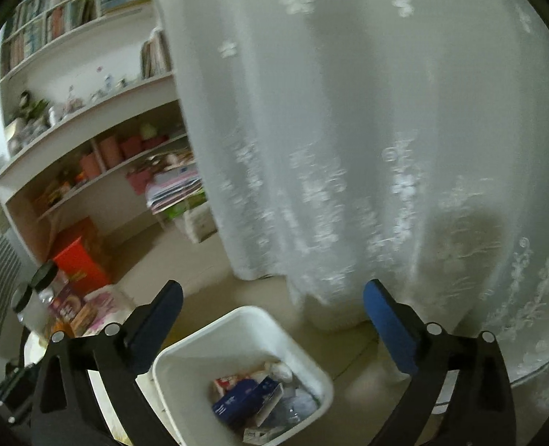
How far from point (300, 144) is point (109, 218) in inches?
49.01

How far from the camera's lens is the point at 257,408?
33.0 cm

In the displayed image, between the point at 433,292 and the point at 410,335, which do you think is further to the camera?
the point at 433,292

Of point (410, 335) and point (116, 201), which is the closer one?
point (410, 335)

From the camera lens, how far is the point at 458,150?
0.405ft

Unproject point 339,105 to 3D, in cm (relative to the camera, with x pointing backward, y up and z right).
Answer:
(-22.7, 13.7, 7.6)

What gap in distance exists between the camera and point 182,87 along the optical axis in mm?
403

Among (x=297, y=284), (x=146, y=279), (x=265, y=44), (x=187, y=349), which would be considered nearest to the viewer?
(x=265, y=44)

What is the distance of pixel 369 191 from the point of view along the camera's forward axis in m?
0.291

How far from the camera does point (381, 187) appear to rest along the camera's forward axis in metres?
0.291

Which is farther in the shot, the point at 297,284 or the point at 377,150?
the point at 297,284

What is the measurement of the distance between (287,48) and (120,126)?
1.081 meters

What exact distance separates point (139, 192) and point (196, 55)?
872mm

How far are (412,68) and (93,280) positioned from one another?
122.5 cm

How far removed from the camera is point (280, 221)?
41.9 centimetres

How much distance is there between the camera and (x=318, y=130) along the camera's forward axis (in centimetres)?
24.5

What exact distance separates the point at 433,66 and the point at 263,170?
0.412 metres

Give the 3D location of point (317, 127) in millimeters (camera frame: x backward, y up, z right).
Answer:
(-245, 113, 50)

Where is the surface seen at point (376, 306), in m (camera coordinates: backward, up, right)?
(-0.095, -0.040, 0.049)

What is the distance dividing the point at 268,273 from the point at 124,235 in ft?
3.206

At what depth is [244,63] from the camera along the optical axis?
34.1 centimetres

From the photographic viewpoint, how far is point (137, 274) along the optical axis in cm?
88.5

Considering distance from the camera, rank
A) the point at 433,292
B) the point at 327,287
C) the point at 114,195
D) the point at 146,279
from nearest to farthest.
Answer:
the point at 433,292 → the point at 327,287 → the point at 146,279 → the point at 114,195
